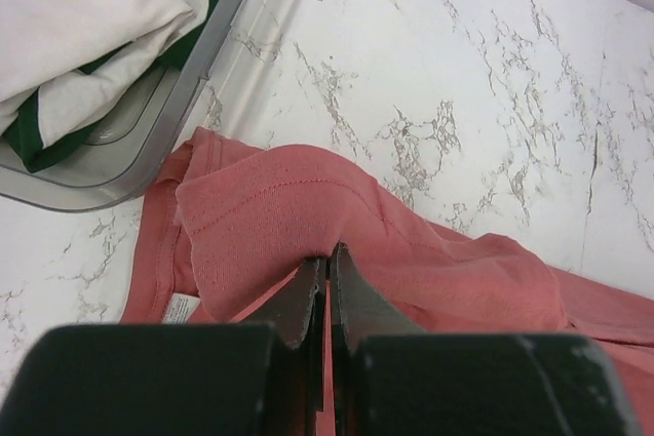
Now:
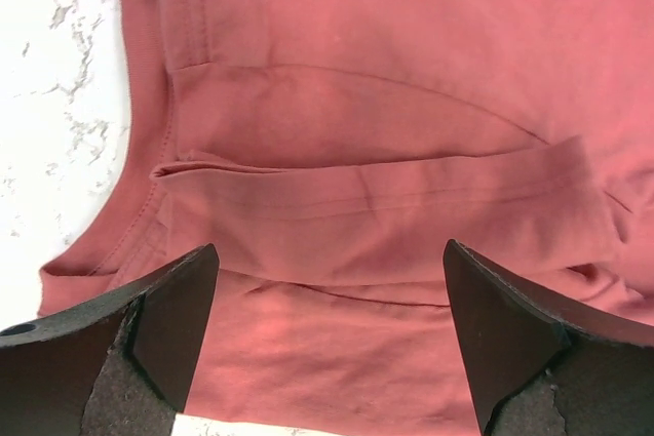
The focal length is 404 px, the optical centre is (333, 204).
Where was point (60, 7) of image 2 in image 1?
[100, 224]
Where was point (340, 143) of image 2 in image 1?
hidden
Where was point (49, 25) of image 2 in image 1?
[90, 234]
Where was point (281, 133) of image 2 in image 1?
hidden
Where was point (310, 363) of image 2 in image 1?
out of view
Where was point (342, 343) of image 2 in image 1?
out of view
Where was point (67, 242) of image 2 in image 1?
hidden
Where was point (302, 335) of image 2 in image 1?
out of view
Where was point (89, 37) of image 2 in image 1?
[114, 246]
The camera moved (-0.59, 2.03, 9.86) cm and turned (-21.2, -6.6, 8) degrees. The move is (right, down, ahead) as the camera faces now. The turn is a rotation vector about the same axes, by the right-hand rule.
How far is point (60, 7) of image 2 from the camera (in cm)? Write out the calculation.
Same point in image 1: (100, 224)
Lens distortion: small
Without the rotation = (100, 224) rotated by (21.2, 6.6, -8) degrees = (146, 103)
Parallax in y = 103 - 7 = 96 px
Pixels from centre = 103 - 204 = -101 px
Depth = (focal length * move down - pixels from centre * move ahead) / parallax = (404 * 2.03 - (-101) * 9.86) / 96 = (820.12 - (-995.86)) / 96 = 1815.98 / 96 = 18.9 cm
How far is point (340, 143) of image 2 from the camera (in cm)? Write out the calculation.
Same point in image 1: hidden, so can't triangulate
Estimated depth ~ 18.8 cm
